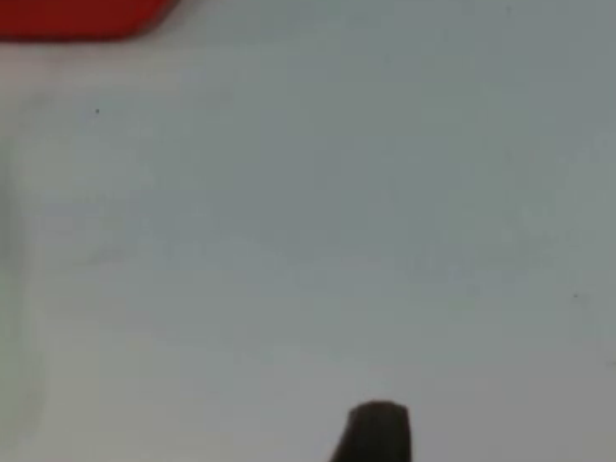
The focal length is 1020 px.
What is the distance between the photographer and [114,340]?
1.547 ft

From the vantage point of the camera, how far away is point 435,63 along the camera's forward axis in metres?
0.55

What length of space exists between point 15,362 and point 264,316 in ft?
0.36

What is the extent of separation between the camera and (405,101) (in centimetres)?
53.8

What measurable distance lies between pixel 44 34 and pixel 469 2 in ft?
0.80

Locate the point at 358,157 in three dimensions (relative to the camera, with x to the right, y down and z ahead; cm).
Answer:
(2.5, -3.8, 51.9)

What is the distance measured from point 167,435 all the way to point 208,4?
0.28m

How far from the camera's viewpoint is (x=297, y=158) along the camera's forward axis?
523 millimetres

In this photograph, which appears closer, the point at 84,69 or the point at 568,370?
the point at 568,370

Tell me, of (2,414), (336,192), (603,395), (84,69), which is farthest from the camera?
(84,69)

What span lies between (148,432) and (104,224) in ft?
0.39

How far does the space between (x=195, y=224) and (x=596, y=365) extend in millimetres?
202

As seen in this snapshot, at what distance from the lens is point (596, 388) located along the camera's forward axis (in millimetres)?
423

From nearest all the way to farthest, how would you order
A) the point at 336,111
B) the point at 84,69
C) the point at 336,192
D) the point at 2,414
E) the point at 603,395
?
the point at 603,395 → the point at 2,414 → the point at 336,192 → the point at 336,111 → the point at 84,69

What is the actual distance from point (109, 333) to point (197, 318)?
3.9 cm

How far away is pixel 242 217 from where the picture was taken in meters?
0.51

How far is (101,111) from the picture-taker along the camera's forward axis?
562mm

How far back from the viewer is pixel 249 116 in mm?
546

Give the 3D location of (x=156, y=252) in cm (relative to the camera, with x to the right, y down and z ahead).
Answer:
(-7.2, 1.0, 49.9)

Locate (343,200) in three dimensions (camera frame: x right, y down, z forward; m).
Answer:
(0.017, -0.015, 0.503)

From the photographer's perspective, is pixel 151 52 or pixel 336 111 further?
pixel 151 52

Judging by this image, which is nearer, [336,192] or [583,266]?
[583,266]

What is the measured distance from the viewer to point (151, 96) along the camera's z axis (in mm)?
565
